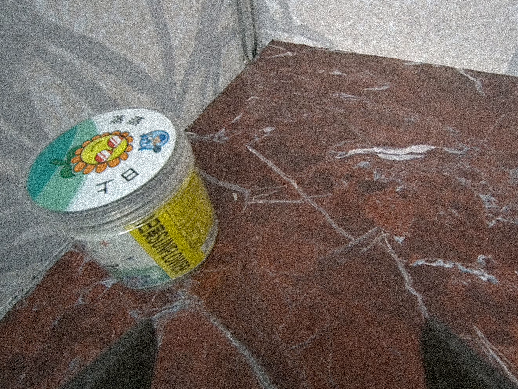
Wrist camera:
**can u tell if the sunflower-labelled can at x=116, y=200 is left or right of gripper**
left

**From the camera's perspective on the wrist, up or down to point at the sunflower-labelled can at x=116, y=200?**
up

